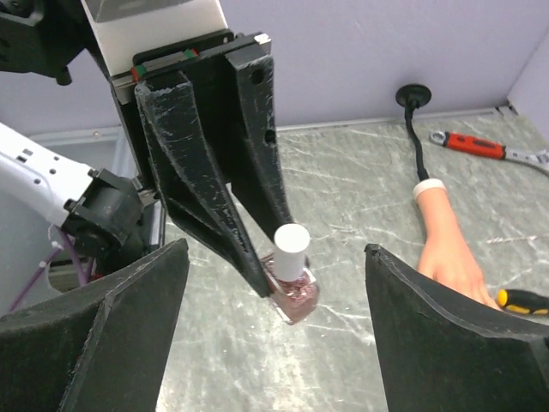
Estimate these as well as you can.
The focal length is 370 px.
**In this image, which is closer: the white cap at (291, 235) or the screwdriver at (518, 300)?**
the white cap

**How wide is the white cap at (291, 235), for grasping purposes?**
14 mm

